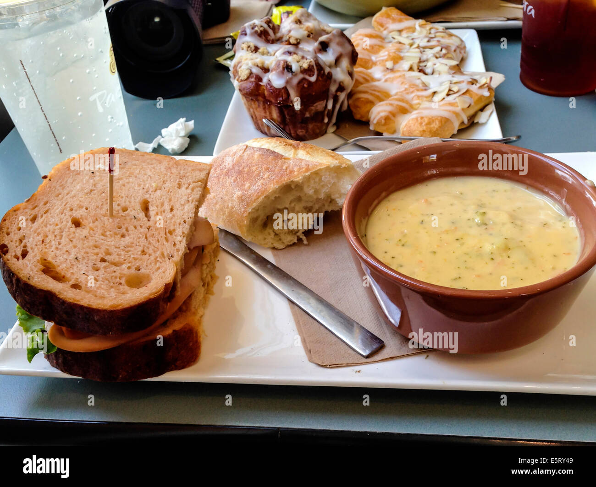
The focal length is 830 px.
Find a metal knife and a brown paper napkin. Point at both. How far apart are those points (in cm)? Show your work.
Metal knife: at (304, 298), depth ≈ 44.8 cm
Brown paper napkin: at (341, 288), depth ≈ 45.6 cm
Gap in the image plane ≈ 2.1 cm
Depth gap = 45.6 - 44.8 = 0.8 cm
Straight-line distance = √(gap in the image plane² + depth gap²) = √(2.1² + 0.8²) = 2.2 cm
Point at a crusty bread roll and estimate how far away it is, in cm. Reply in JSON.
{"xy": [273, 188], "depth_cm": 48.4}
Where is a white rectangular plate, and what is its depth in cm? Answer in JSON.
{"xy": [246, 131], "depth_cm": 61.5}
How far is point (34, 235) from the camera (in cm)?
46.1
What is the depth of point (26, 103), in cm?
53.4
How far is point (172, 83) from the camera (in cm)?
69.9
